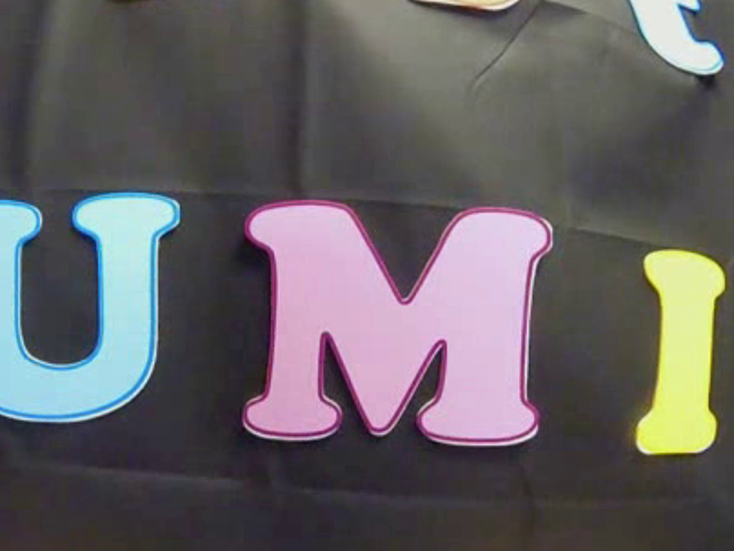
Measured from the camera, the spot at pixel column 660, row 168 is 0.746 m away.
The spot at pixel column 578, row 524 appears at a camera distance of 0.700 m.
The range from the camera to the spot at pixel column 407, row 230 is 0.693 m.
The camera sees the spot at pixel column 538, row 390 at a depth of 0.699 m.
From the spot at pixel column 168, row 80 to the spot at pixel column 662, row 404 it is 0.809 m.
The spot at pixel column 89, row 228 appears at a camera distance of 0.650 m.
Going straight from the spot at pixel column 407, row 230 to the spot at pixel column 660, row 168 covers 0.399 m.
